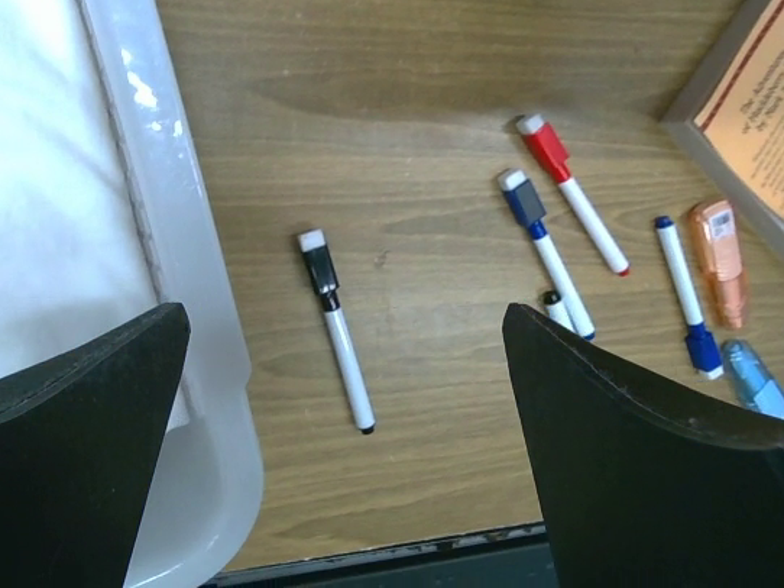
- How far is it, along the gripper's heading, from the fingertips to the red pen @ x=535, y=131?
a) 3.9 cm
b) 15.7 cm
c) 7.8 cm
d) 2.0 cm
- b)
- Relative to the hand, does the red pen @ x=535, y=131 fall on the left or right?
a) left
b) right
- b)
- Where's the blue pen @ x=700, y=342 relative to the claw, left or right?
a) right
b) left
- a)
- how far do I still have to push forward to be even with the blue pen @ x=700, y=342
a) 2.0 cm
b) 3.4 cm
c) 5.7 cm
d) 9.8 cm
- d)
